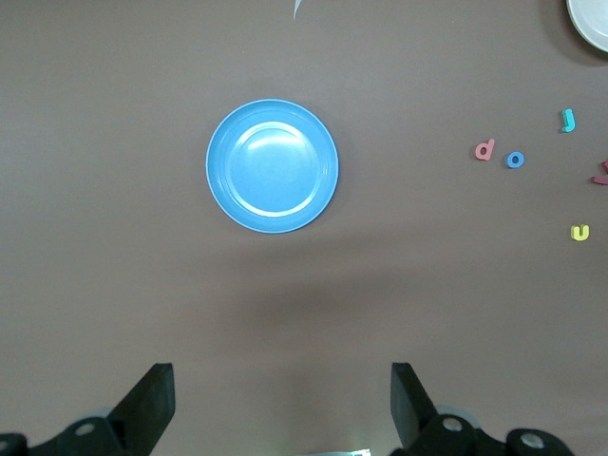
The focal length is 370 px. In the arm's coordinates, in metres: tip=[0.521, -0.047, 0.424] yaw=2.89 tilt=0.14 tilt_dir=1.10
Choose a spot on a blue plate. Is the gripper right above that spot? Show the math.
Blue plate: at (271, 152)
Going straight down, the gripper lands at: (308, 212)
Error right in the image ≈ -0.055 m
Error up in the image ≈ 0.091 m
Image right, in the arm's axes = (cos(yaw), sin(yaw)) = (cos(2.89), sin(2.89)) = (-0.969, 0.249)
Image up, in the arm's axes = (-sin(yaw), cos(yaw)) = (-0.249, -0.969)
Move = error right × image right + error up × image up = -0.055 × (-0.969, 0.249) + 0.091 × (-0.249, -0.969) = (0.031, -0.102) m
New position = tip + move = (0.521, -0.047) + (0.031, -0.102) = (0.552, -0.149) m
Length of the move = √(0.031² + (-0.102)²) = 0.107 m
Lined up (within 0.02 m)? 0.107 ≥ 0.02, so no
